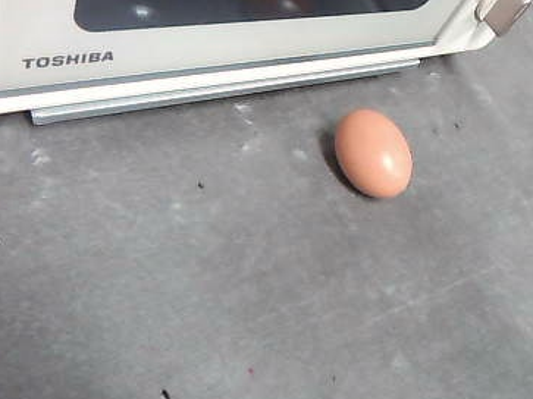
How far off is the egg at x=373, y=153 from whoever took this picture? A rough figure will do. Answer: That's 40 centimetres.
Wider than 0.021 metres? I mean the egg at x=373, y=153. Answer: Yes
